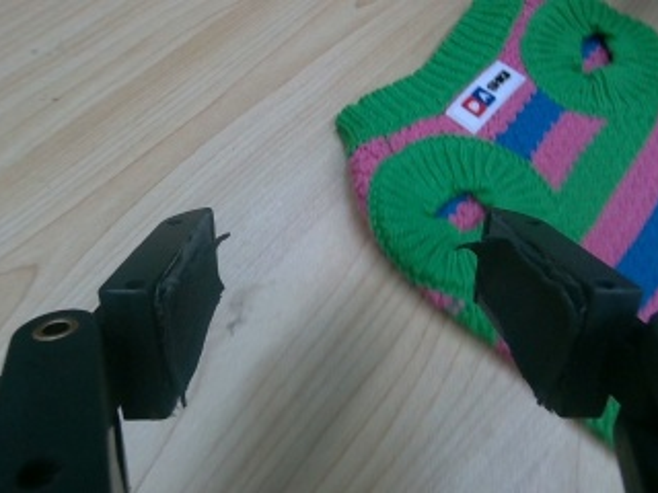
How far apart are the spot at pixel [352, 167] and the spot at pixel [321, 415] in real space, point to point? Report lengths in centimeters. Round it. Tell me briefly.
Roughly 9 cm.

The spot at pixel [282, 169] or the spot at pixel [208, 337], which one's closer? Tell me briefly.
That would be the spot at pixel [208, 337].

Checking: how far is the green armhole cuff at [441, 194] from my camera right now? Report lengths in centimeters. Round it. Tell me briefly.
Looks like 16 cm.

